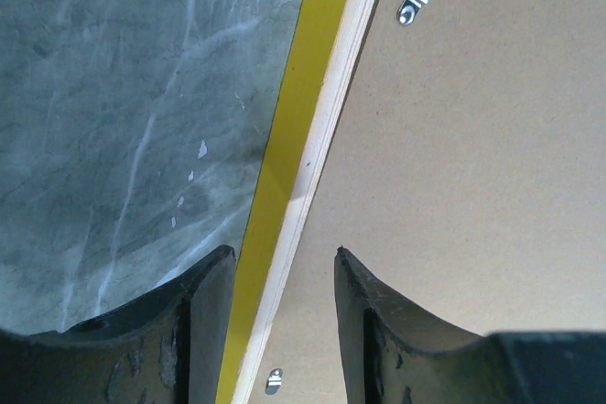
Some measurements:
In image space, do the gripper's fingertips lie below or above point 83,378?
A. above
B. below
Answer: A
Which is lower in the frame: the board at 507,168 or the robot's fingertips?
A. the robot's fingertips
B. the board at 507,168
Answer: A
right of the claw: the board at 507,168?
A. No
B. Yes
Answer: B
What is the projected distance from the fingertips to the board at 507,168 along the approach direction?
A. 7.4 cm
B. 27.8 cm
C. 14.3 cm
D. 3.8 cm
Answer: A
